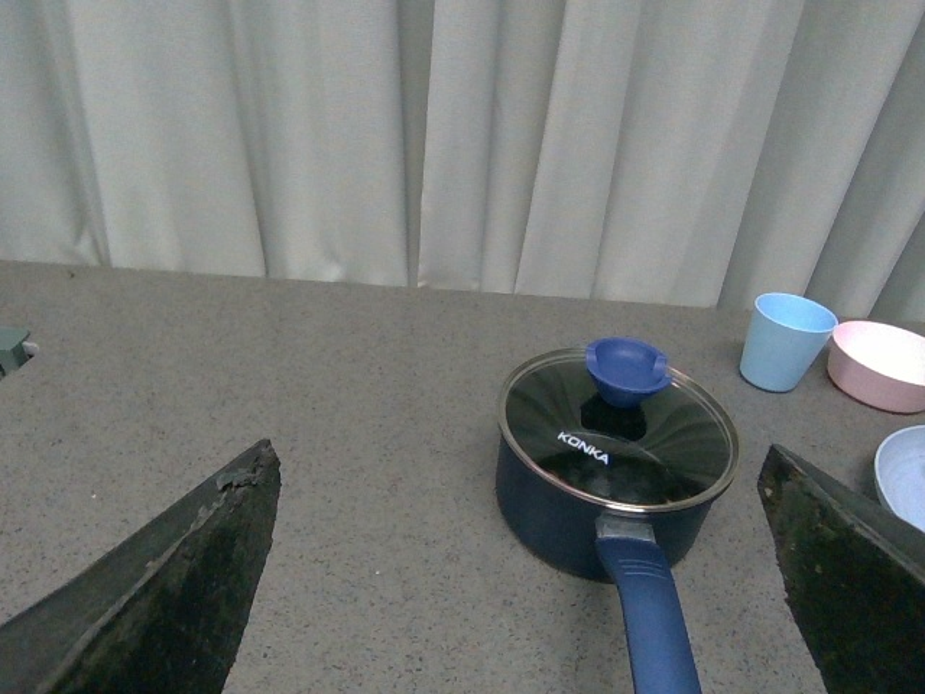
- From the fingertips, how far forward (along the gripper axis) is the pot at column 571, row 506? Reply in plain English.
- Roughly 18.5 centimetres ahead of the tips.
- For alignment with the pot at column 571, row 506, how much vertical motion in the tool frame does the gripper need? Reply in plain English.
- Just 19.3 centimetres down.
- Operator check: the pot at column 571, row 506 left or right of TCP? Reply in plain English.
- Right for the pot at column 571, row 506.
